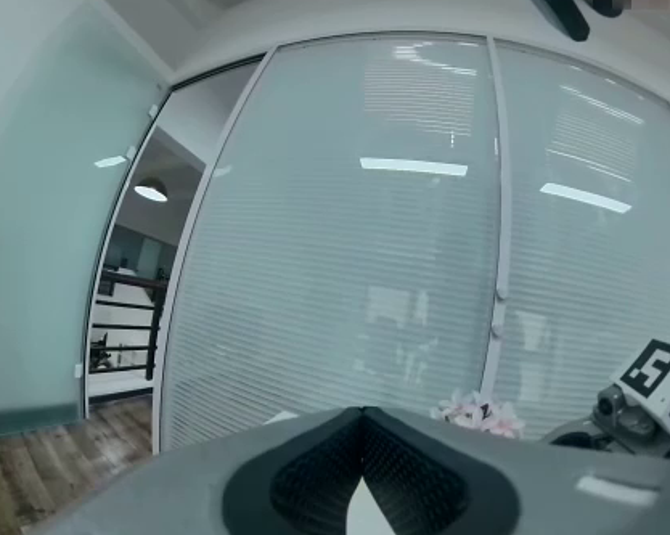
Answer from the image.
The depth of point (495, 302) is 54.0 centimetres.
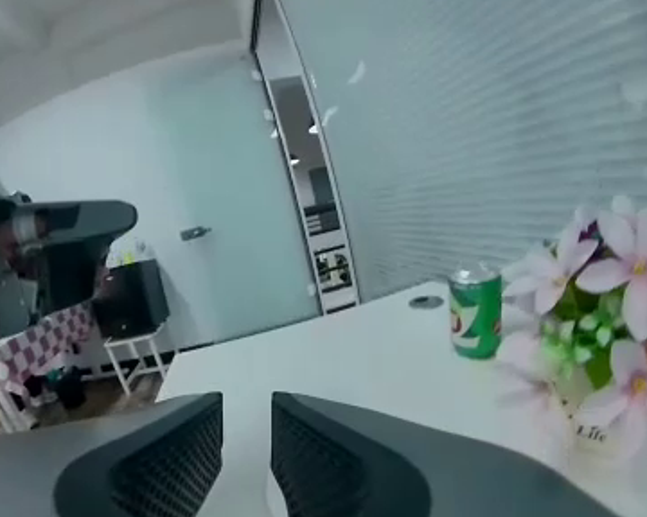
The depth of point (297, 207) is 207.4 centimetres.
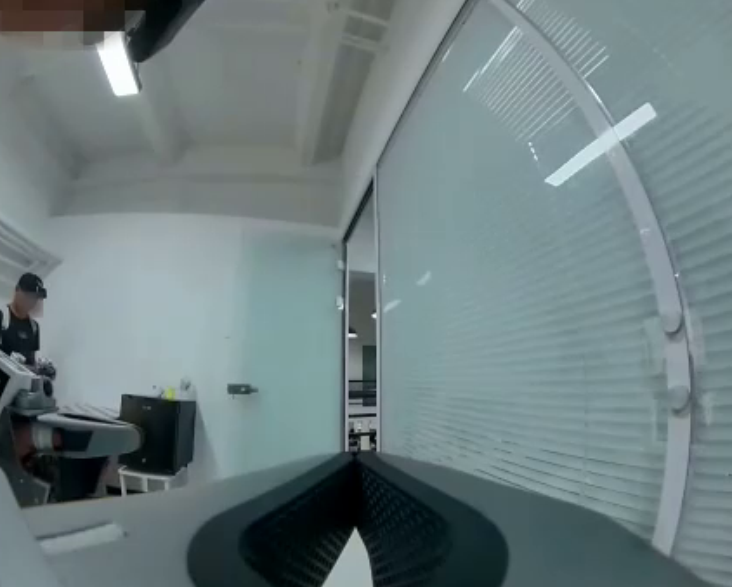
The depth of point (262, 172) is 254.2 centimetres.
